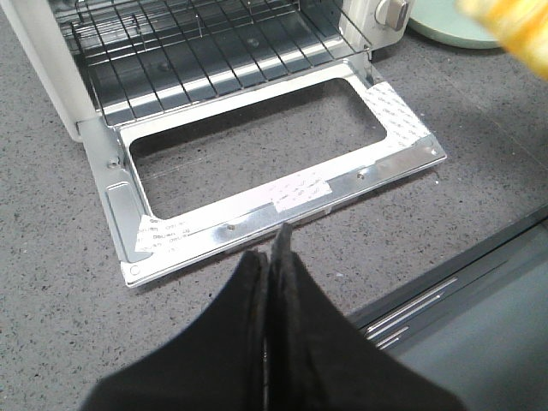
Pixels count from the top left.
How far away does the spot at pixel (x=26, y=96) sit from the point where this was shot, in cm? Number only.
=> 44.6
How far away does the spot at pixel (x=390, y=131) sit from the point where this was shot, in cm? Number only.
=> 38.6
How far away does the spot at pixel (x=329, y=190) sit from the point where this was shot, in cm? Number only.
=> 34.7
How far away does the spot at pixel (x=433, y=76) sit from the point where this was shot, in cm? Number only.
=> 48.4
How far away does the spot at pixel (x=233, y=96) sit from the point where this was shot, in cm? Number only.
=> 40.0
